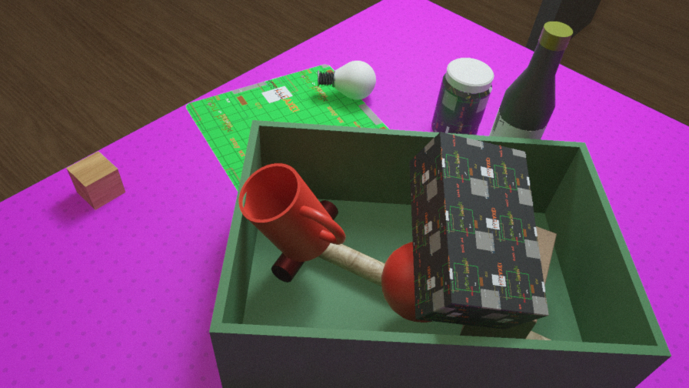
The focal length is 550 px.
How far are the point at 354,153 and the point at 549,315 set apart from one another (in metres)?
0.283

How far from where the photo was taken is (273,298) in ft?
1.951

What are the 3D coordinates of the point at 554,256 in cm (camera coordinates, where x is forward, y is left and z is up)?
(66.0, -25.4, -7.6)

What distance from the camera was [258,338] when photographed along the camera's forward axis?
0.443 meters

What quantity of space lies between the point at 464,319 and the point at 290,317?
0.637 feet

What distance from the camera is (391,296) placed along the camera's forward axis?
525 mm

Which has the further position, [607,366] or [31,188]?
[31,188]

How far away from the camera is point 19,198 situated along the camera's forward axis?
0.666 metres

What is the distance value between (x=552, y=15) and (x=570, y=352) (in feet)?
6.871

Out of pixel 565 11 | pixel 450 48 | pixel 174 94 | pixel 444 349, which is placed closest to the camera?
pixel 444 349

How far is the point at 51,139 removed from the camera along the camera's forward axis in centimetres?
192.2

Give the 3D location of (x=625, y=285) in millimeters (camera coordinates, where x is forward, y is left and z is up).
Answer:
(511, -263, -85)

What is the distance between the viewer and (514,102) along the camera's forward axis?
62.8cm

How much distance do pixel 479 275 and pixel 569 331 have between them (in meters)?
0.212

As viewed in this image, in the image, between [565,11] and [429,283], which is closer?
[429,283]

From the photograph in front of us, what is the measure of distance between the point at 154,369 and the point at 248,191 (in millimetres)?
197

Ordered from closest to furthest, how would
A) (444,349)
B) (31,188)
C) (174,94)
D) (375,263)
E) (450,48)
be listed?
(444,349), (375,263), (31,188), (450,48), (174,94)

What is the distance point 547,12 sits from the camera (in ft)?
7.377

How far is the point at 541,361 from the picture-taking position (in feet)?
1.522

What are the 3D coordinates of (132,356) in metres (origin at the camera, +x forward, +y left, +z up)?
(0.543, 0.211, -0.162)

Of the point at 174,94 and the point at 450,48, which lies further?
the point at 174,94

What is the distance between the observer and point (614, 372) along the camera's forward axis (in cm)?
47.8

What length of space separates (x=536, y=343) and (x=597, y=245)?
17.2cm
